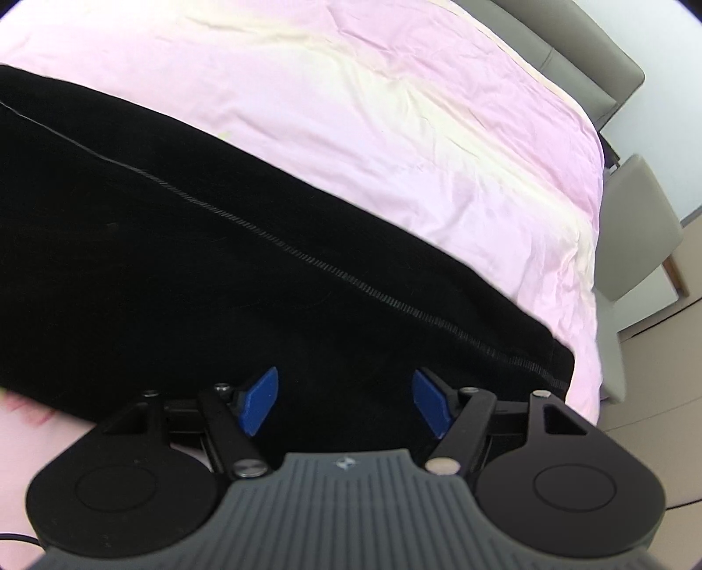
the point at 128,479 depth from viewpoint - 2 in
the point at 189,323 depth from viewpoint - 7 in
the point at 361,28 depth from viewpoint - 20 in
